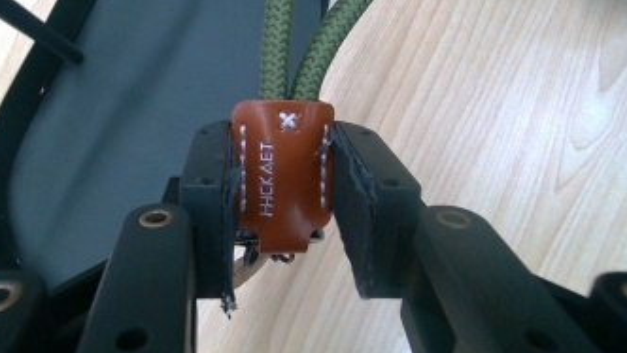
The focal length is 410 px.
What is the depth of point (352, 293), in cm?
26.6
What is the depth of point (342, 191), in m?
0.09
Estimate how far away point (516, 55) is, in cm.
27.0
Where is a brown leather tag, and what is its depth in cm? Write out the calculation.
Location: (280, 129)
Edges: (283, 100), (283, 252)
Apparent size = 252 - 100 = 152 px
Real size ≈ 3.5 cm
Depth = focal length × real size / apparent size = 410 × 3.5 / 152 = 9.4 cm
